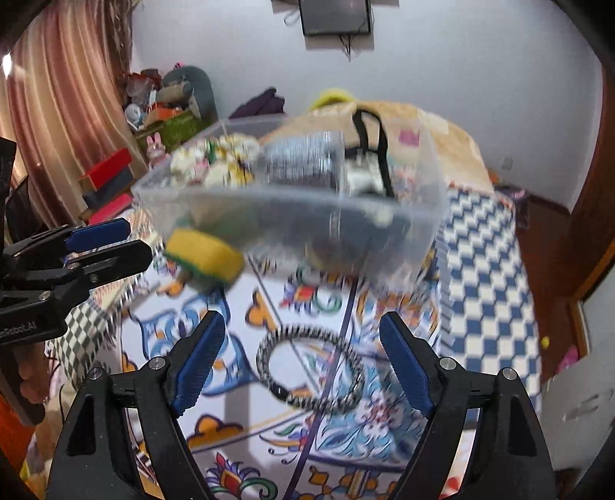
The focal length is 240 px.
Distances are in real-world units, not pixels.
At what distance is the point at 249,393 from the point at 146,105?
2048 mm

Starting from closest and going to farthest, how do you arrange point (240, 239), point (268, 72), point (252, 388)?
point (252, 388) < point (240, 239) < point (268, 72)

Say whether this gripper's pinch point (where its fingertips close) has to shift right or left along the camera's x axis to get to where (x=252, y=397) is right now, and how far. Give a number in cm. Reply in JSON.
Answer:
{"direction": "left", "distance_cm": 3.1}

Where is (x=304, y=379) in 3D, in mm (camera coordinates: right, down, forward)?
(2, 75, 130)

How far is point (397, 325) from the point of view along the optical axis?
96mm

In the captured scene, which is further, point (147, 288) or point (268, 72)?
point (268, 72)

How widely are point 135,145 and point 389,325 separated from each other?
1961 millimetres

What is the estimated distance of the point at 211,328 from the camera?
0.312 ft

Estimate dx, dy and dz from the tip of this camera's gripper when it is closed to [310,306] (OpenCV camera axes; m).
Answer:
(0.006, -0.001, 0.035)

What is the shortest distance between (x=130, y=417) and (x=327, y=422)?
146 millimetres

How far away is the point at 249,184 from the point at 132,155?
1.801m

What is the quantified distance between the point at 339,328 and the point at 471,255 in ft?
0.442

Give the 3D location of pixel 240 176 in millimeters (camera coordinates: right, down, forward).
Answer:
(-50, -65, 185)

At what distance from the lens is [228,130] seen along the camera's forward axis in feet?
0.907

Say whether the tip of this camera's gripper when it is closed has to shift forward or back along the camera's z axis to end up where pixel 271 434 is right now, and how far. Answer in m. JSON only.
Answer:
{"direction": "back", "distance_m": 0.021}

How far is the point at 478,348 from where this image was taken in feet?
0.396

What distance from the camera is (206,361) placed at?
84mm

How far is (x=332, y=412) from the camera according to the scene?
114 millimetres

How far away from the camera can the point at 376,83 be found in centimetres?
112.4

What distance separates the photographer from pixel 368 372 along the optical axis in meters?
0.128

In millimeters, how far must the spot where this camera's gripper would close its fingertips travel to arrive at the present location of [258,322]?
46

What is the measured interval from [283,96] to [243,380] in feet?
5.511

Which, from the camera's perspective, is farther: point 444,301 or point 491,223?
point 491,223

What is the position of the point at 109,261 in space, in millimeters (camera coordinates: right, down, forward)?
(-101, 3, 96)

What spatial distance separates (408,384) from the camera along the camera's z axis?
0.241 feet

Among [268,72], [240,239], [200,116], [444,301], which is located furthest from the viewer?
[200,116]

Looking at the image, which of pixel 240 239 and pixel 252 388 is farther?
pixel 240 239
